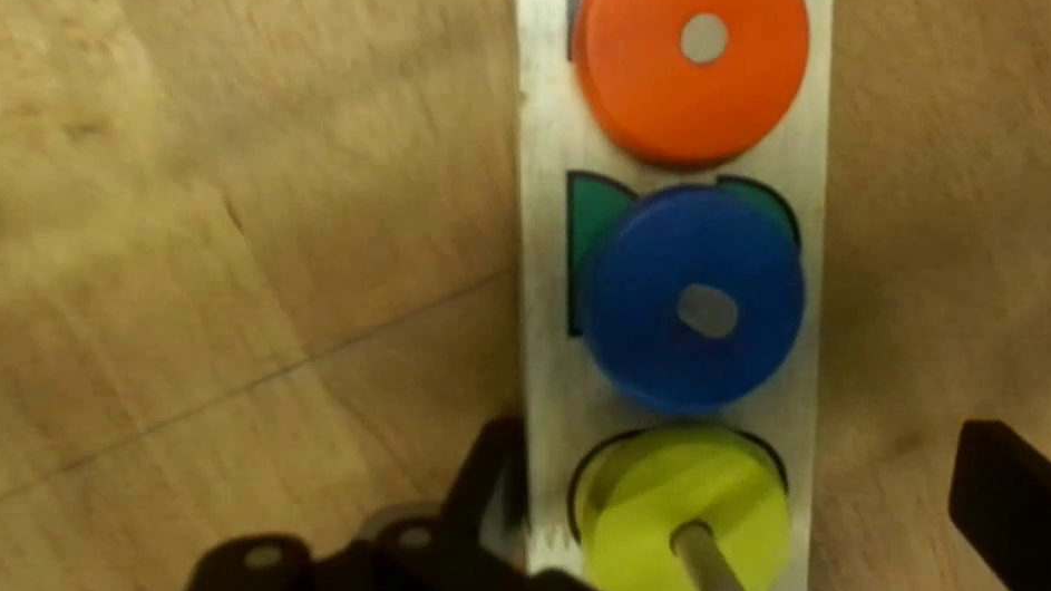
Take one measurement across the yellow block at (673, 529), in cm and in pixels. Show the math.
True size ≈ 4.0 cm
Edge pixels: (583, 548), (787, 506)
Apparent size = √((787 - 583)² + (548 - 506)²) = 208 px
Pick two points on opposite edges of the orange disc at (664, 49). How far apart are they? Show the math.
True size ≈ 4.1 cm
Edge pixels: (573, 49), (807, 49)
Apparent size = 807 - 573 = 234 px
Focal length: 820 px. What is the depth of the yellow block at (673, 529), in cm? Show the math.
Distance from the camera = focal length × true size / apparent size = 820 × 4.0 / 208 = 15.8 cm
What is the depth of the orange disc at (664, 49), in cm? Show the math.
Distance from the camera = focal length × true size / apparent size = 820 × 4.1 / 234 = 14.4 cm
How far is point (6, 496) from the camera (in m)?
0.149
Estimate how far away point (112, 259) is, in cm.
14.4
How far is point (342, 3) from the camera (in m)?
0.141
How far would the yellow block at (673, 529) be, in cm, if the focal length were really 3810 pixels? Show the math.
Distance from the camera = focal length × true size / apparent size = 3810 × 4.0 / 208 = 73.3 cm
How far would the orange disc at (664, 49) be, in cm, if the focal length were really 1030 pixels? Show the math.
Distance from the camera = focal length × true size / apparent size = 1030 × 4.1 / 234 = 18.0 cm
